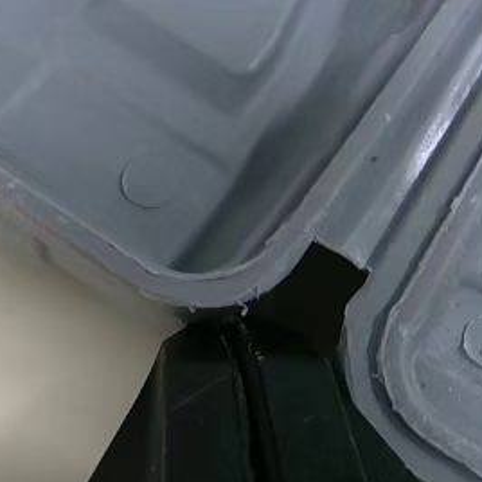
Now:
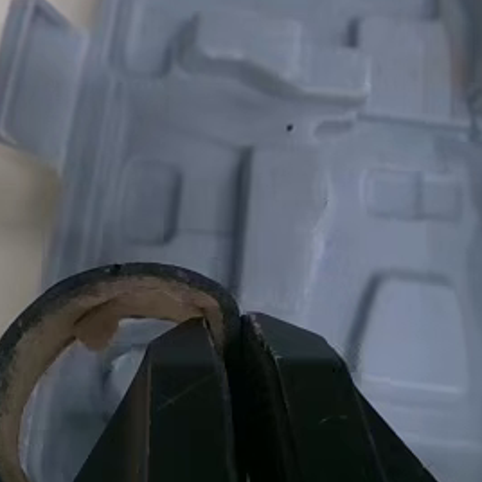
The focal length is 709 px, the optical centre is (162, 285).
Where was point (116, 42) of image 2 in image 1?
out of view
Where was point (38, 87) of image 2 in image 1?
out of view
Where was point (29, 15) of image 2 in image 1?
out of view
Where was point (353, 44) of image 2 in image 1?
out of view
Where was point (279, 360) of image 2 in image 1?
on the gripper
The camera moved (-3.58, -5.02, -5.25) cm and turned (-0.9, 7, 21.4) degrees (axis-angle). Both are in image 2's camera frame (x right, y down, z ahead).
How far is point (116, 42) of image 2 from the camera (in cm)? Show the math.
Match in image 1: out of view, so can't triangulate
Estimated depth ≈ 18.8 cm
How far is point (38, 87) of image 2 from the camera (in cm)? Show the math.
Match in image 1: out of view, so can't triangulate
Estimated depth ≈ 16.7 cm
